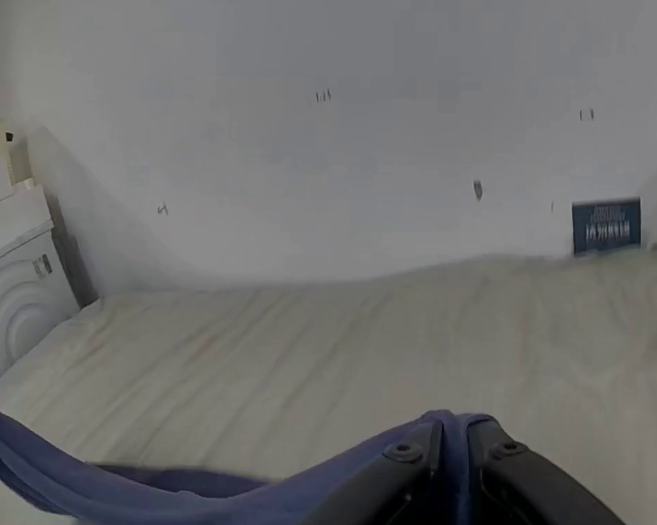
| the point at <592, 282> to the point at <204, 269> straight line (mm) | 1120 |
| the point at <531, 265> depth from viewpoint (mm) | 790 |
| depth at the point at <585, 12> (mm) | 607 |
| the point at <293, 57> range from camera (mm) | 911 |
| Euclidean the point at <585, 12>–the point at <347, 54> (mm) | 557 |
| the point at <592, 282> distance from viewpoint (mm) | 637 |
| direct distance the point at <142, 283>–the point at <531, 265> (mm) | 1346 |
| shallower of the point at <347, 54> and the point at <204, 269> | point at <347, 54> |
